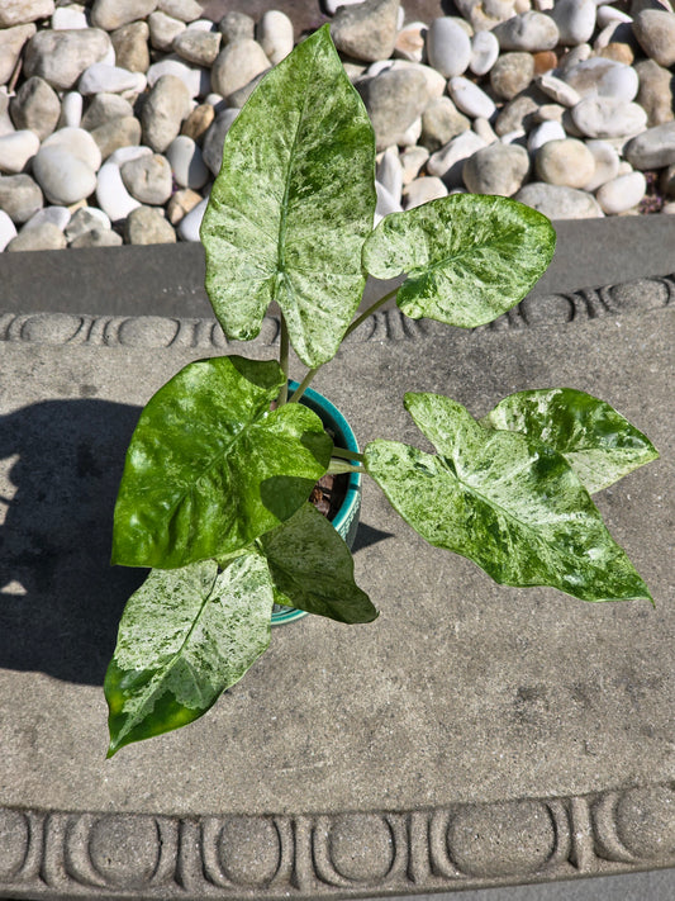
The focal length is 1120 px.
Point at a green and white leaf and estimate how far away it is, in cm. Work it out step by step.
Location: (293, 203)
Opposite edges: (298, 355), (321, 28)
Apparent size = √((321 - 298)² + (355 - 28)²) = 328 px
Actual size ≈ 16.9 cm
Depth = focal length × actual size / apparent size = 1120 × 16.9 / 328 = 57.7 cm
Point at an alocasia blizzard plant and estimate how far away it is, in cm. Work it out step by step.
Location: (277, 447)
Opposite edges: (176, 726), (328, 32)
Apparent size = √((328 - 176)² + (726 - 32)²) = 710 px
Actual size ≈ 36.3 cm
Depth = focal length × actual size / apparent size = 1120 × 36.3 / 710 = 57.3 cm
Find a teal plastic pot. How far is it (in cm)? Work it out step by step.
Location: (353, 484)
Opposite edges: (305, 613), (338, 411)
Apparent size = √((338 - 305)² + (613 - 411)²) = 205 px
Actual size ≈ 12.6 cm
Depth = focal length × actual size / apparent size = 1120 × 12.6 / 205 = 68.8 cm
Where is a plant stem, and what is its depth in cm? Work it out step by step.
Location: (284, 361)
Opposite edges: (281, 406), (283, 314)
Apparent size = √((283 - 281)² + (406 - 314)²) = 92 px
Actual size ≈ 5.2 cm
Depth = focal length × actual size / apparent size = 1120 × 5.2 / 92 = 63.3 cm
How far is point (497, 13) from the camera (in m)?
1.17
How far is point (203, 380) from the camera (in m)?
0.56
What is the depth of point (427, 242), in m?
0.61
